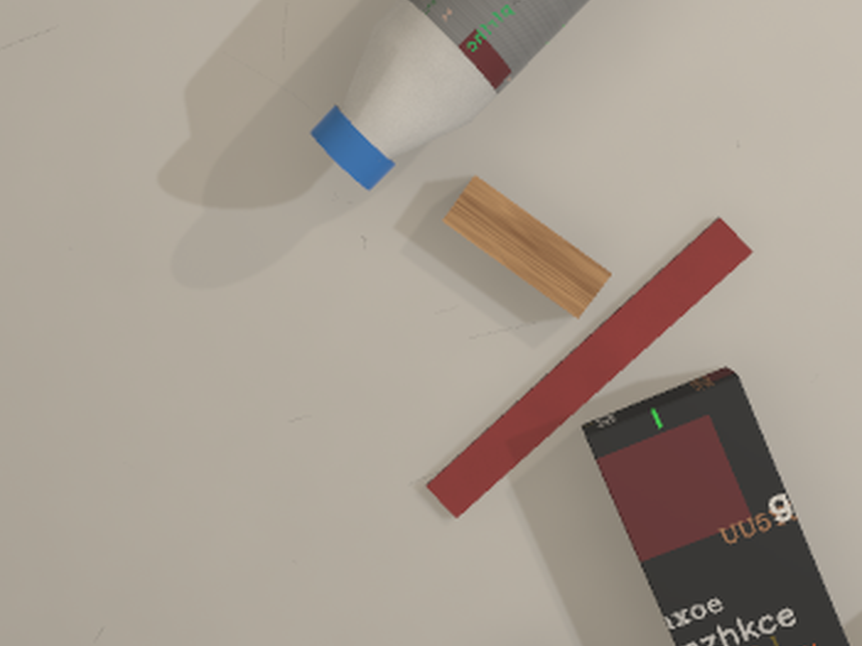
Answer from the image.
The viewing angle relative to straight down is 8°.
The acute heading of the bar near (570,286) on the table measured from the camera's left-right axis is 36°.
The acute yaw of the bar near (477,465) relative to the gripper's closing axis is 44°.
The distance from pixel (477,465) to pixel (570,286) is 80 mm.
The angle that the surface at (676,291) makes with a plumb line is 90°.
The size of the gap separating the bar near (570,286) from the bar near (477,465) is 9 mm.
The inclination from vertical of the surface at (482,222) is 90°.
